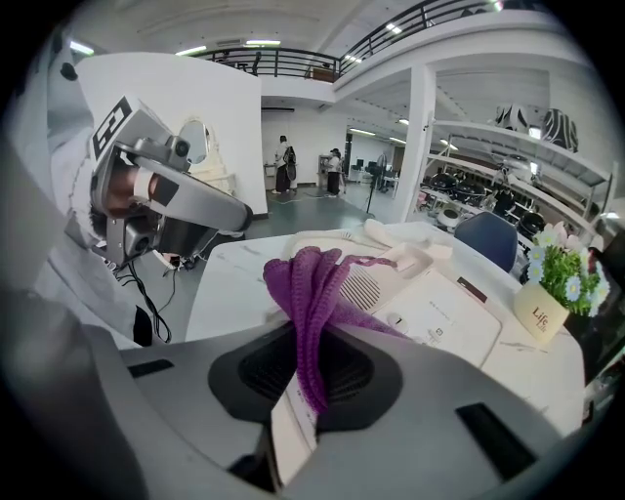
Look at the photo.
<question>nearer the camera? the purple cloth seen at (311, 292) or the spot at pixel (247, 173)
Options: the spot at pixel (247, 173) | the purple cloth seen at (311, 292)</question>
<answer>the purple cloth seen at (311, 292)</answer>
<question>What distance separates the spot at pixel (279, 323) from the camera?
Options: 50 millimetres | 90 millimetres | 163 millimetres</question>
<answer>90 millimetres</answer>
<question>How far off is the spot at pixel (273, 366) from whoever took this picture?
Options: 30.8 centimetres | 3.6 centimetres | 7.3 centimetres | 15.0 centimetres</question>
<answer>7.3 centimetres</answer>
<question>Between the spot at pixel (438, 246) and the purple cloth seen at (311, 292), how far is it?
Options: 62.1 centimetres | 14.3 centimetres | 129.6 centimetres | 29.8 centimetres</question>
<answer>29.8 centimetres</answer>
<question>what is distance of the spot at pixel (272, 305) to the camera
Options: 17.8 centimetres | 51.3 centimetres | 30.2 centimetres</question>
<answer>17.8 centimetres</answer>
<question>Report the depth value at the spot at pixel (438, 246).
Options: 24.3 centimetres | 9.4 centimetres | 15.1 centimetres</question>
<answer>24.3 centimetres</answer>
